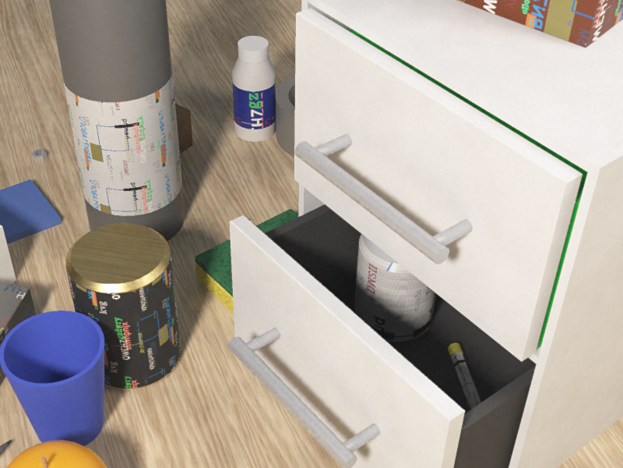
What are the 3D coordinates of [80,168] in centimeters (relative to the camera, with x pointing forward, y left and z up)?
(79.4, 19.8, 5.6)

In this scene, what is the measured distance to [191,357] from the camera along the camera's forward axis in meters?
0.73

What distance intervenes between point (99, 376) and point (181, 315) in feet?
0.47

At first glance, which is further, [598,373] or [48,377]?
[48,377]

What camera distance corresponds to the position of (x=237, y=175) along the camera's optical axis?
0.91 metres

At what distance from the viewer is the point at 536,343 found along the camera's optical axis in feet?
1.76

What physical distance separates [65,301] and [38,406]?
0.555ft

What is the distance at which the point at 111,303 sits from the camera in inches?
25.21

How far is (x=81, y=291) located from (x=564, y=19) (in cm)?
36.4

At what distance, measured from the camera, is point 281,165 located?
927 millimetres

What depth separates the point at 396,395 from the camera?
0.55 meters

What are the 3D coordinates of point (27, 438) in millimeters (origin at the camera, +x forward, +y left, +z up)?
(669, 206, -148)

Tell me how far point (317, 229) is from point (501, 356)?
0.585 ft

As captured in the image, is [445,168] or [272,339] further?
[272,339]

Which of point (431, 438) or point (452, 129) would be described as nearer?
point (452, 129)

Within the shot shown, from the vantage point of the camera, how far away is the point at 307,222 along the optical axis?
2.245ft

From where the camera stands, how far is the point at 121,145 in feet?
2.47
